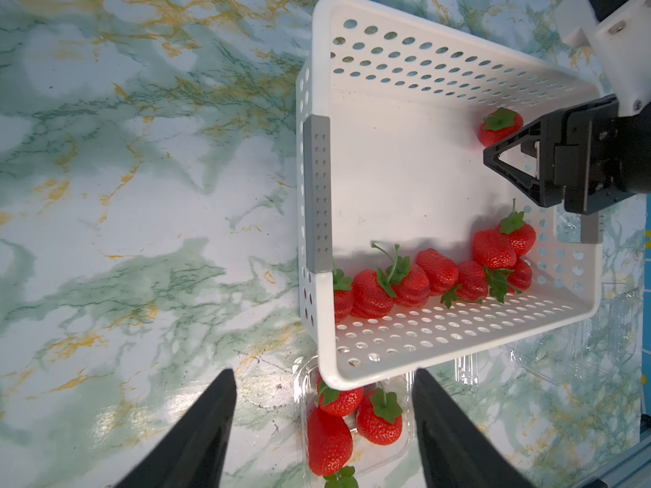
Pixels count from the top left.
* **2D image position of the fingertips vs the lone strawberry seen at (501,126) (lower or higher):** Lower
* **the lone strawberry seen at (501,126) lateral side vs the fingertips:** Right
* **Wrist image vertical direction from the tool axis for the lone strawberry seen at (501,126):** Up
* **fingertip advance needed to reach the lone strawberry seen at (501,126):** 23 centimeters
